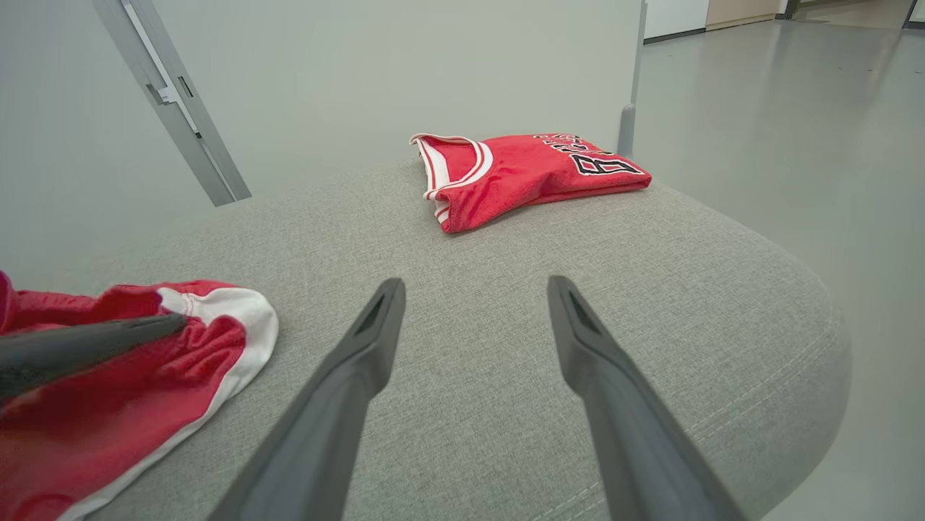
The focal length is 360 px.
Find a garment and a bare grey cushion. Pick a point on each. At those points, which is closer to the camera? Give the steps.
Garment: at (496, 174), depth ≈ 34.6 cm
Bare grey cushion: at (720, 315), depth ≈ 23.2 cm
Depths: 23.2 < 34.6
Closer to the camera: bare grey cushion
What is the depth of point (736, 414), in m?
0.192
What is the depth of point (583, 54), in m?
0.845
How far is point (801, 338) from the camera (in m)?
0.222
